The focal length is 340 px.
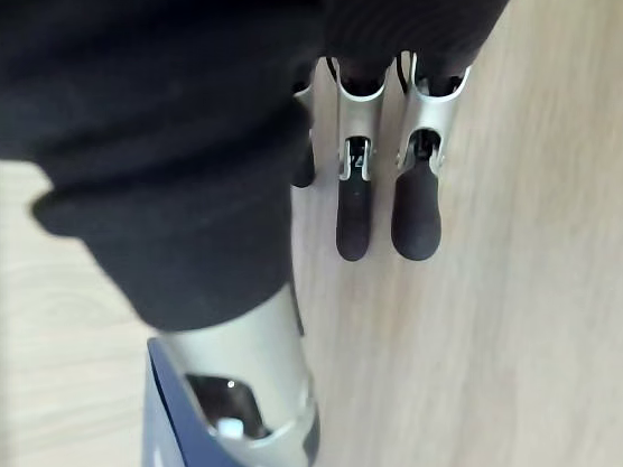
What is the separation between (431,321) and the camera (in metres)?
0.092

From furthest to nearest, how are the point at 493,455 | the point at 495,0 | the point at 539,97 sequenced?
the point at 539,97 → the point at 493,455 → the point at 495,0

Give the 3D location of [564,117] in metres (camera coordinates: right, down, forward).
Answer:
(0.073, -0.033, 0.097)

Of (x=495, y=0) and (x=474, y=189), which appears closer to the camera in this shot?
(x=495, y=0)

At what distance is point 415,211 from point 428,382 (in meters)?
0.055

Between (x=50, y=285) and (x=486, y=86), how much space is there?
0.335m

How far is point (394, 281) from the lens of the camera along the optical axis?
0.340ft

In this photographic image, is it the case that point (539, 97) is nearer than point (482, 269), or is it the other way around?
point (482, 269)

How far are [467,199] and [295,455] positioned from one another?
94 millimetres

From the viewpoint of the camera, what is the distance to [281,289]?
2.48 inches

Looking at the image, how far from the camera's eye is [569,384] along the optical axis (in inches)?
2.71

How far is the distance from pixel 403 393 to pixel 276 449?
0.164 ft

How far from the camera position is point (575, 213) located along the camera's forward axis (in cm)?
9.5

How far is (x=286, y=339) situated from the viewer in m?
0.065

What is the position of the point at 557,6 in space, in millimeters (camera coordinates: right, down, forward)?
(70, -65, 97)

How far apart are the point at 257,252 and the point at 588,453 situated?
80 millimetres

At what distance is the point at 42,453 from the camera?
0.295 metres

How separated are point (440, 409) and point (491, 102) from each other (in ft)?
0.314

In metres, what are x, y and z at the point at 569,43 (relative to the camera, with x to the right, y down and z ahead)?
(0.072, -0.053, 0.095)

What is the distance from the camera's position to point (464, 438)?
0.283 feet

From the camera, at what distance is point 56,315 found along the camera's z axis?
0.288 meters

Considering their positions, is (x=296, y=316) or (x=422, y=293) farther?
(x=422, y=293)

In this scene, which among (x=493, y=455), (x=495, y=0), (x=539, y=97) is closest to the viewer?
(x=495, y=0)
